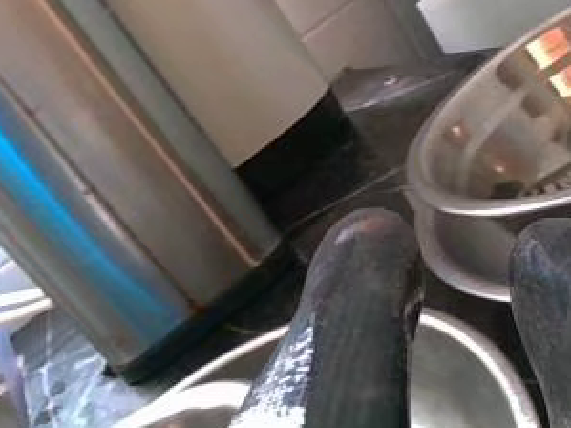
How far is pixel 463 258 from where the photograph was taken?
22.2cm

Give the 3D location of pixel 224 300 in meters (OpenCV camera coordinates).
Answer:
(-0.029, 0.042, 0.381)

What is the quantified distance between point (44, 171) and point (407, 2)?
17.43 inches

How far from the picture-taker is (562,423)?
0.270 ft

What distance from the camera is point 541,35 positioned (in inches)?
10.65

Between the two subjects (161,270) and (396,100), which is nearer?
(161,270)

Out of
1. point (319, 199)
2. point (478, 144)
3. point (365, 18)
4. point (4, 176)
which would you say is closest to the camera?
point (478, 144)

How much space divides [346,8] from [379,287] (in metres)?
0.632

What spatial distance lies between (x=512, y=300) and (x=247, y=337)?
0.265m

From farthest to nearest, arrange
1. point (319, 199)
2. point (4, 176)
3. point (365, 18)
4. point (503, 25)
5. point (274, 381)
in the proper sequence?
point (365, 18), point (503, 25), point (319, 199), point (4, 176), point (274, 381)

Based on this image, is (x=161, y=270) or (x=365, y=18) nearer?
(x=161, y=270)

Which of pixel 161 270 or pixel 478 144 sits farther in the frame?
pixel 161 270

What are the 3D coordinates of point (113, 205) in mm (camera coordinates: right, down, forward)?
(-78, -5, 363)

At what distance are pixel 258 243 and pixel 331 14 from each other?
347 millimetres

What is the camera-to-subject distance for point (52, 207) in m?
0.361

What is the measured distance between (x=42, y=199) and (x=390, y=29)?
42.6cm

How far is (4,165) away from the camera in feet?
1.162

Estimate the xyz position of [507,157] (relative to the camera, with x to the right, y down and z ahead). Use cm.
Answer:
(7.8, -2.0, 25.8)

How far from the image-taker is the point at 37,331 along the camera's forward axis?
0.532 m

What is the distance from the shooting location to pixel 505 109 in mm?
266

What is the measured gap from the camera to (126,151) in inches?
14.15

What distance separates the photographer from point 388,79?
55.5cm

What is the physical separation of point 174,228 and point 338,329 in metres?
0.307
